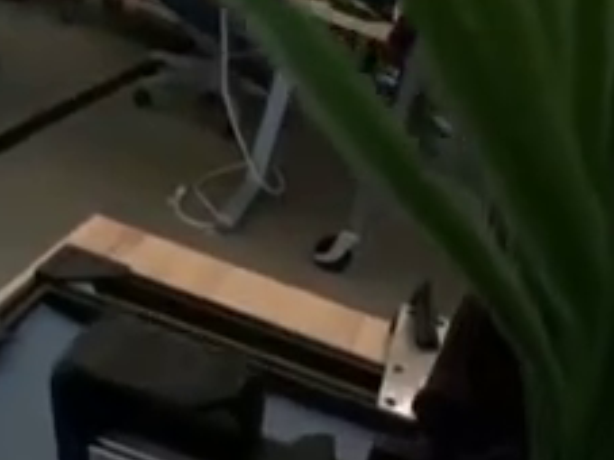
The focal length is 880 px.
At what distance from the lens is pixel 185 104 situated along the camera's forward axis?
3993mm

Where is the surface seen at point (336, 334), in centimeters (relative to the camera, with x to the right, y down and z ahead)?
(2.9, 9.7, 80.7)

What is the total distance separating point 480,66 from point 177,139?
3598 mm

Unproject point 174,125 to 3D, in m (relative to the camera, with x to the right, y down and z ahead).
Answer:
(-0.534, -0.418, 3.732)

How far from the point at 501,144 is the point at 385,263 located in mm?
3082

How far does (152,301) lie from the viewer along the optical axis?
76.7 cm

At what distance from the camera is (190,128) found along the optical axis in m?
3.753

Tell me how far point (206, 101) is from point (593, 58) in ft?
13.414

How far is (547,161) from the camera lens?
0.067 meters

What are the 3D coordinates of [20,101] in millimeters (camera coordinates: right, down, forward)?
(-1073, -475, 3484)

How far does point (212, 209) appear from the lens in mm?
3160

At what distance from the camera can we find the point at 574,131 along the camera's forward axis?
0.067 metres

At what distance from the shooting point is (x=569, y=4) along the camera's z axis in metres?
0.069

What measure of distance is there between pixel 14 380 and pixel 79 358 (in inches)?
20.56

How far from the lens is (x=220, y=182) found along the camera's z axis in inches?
132.62

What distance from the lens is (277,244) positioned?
3.024 metres
